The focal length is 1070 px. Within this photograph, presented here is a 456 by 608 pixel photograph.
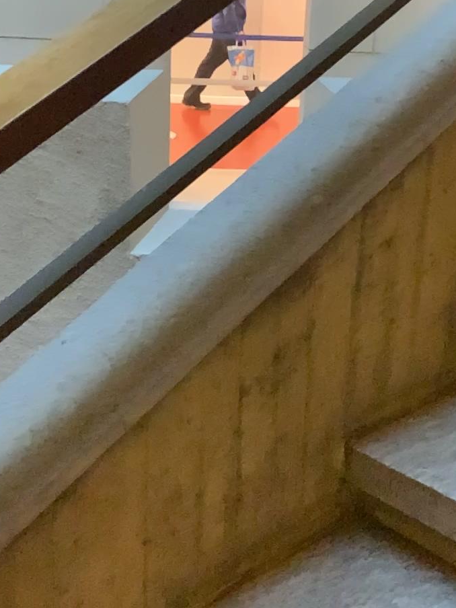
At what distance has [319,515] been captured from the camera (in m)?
1.76

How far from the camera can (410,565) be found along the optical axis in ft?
5.52

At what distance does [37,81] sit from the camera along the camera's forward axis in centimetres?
124

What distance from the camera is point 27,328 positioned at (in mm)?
1414

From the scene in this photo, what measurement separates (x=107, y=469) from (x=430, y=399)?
2.28 ft

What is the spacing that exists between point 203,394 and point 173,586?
29cm

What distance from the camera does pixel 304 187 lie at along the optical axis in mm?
1645

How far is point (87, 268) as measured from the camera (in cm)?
157

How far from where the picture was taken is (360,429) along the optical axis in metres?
1.77

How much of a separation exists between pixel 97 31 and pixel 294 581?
0.87 m

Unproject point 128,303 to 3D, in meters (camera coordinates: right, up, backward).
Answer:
(-0.15, 0.00, -1.58)

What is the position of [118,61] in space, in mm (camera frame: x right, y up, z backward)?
(-134, 296, -1290)

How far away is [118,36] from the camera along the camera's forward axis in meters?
1.30

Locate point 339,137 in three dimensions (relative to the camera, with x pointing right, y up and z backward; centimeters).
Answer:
(18, 27, -174)

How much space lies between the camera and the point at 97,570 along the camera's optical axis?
1.44 meters
